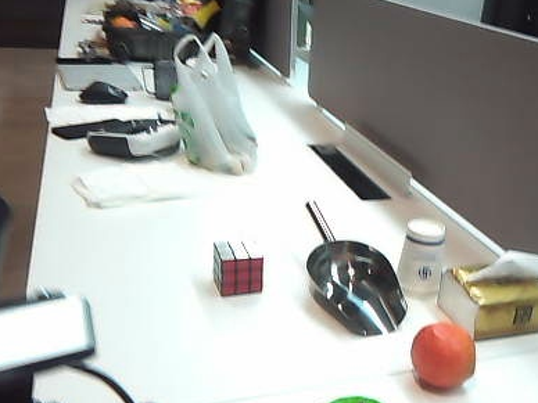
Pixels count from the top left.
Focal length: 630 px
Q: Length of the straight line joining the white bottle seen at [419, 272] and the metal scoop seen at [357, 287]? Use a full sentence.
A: The straight-line distance between the white bottle seen at [419, 272] and the metal scoop seen at [357, 287] is 9.6cm.
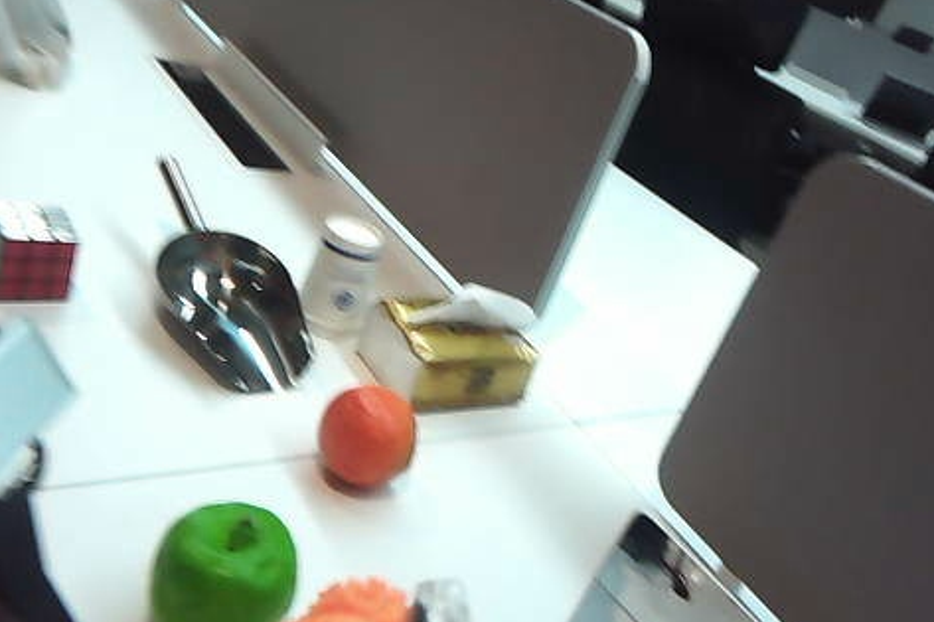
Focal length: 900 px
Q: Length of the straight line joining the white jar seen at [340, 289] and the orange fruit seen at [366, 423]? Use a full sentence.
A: The straight-line distance between the white jar seen at [340, 289] and the orange fruit seen at [366, 423] is 21.5cm.
